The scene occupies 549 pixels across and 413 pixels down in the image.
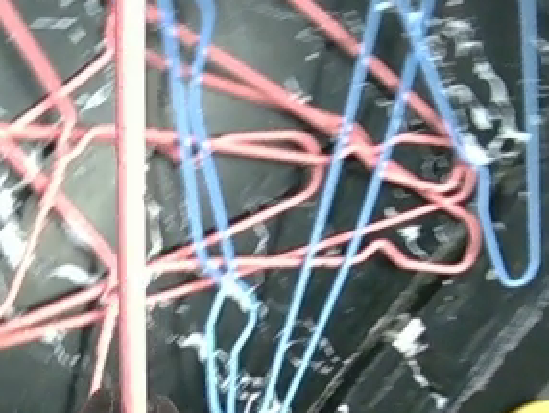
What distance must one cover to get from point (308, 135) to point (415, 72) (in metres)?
0.077

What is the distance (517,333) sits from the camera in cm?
49.6

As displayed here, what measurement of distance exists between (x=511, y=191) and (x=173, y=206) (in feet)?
0.741

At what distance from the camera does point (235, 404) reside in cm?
38.9

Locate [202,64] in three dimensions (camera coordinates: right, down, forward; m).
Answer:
(-0.035, -0.066, 0.364)

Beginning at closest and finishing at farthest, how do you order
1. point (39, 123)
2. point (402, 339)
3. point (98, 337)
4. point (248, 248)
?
point (39, 123) < point (98, 337) < point (248, 248) < point (402, 339)

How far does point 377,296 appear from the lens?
0.436 metres

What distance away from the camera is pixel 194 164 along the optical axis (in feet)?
1.196

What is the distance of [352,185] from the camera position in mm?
418

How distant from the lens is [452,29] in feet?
1.467

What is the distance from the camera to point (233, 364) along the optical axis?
1.265 ft

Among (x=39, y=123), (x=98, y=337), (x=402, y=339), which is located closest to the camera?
(x=39, y=123)

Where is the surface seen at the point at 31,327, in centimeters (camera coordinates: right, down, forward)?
(-10.9, 5.4, 32.5)

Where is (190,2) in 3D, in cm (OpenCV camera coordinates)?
(-3.9, -9.3, 35.9)

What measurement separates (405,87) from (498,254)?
0.409 ft

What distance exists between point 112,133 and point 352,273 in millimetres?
156

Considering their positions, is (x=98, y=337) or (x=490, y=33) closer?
(x=98, y=337)

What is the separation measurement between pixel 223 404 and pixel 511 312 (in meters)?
0.207

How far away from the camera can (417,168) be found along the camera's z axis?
44.1 cm

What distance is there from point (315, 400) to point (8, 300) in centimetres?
18.4

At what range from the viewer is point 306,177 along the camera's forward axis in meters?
0.401

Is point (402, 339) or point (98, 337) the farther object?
point (402, 339)

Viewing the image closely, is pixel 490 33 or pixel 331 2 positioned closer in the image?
pixel 331 2
